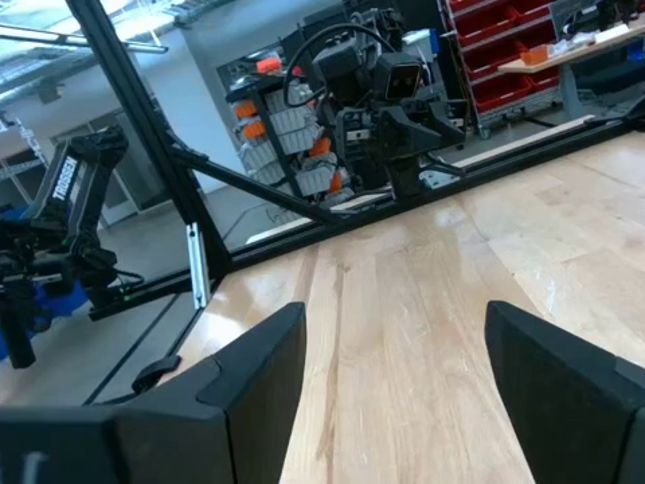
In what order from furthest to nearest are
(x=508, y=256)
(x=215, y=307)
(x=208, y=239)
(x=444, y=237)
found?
(x=208, y=239), (x=215, y=307), (x=444, y=237), (x=508, y=256)

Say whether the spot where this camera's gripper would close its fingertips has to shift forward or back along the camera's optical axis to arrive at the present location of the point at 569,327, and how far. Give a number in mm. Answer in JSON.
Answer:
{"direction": "forward", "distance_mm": 208}

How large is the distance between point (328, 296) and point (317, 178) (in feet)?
7.064

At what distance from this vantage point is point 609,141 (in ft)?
1.991

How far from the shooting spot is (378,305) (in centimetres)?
46.0

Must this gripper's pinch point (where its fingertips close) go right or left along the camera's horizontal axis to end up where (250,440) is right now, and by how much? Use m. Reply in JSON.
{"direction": "left", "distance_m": 0.029}

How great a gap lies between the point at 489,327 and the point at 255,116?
8.429 ft

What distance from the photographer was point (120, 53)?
2.147ft

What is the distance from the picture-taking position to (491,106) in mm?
3519

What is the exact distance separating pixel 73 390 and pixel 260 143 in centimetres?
166.7

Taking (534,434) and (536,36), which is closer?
(534,434)

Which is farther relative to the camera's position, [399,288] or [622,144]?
[622,144]

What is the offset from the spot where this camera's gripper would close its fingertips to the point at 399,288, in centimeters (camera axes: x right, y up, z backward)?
(6.7, -3.2, -36.6)

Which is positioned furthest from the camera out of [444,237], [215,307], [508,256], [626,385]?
[215,307]

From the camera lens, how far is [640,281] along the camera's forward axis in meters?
0.328

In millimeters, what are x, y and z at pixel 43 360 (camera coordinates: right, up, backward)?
(-1807, -774, -2927)

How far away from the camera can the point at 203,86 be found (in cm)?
502.1

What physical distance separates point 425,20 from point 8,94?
390.3cm

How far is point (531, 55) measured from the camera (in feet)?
7.068

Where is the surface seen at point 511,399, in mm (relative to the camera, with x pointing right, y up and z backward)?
(40, -33, -88)

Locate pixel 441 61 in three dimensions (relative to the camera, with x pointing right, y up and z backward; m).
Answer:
(0.985, 1.495, -3.534)

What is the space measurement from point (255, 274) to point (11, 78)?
4.904 metres

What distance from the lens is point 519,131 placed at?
335.2 cm

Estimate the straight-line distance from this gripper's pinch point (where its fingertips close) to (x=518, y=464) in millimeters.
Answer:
194

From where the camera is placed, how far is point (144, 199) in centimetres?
470.6

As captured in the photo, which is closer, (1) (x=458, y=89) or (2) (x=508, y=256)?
(2) (x=508, y=256)

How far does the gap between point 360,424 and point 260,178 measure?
240.4 centimetres
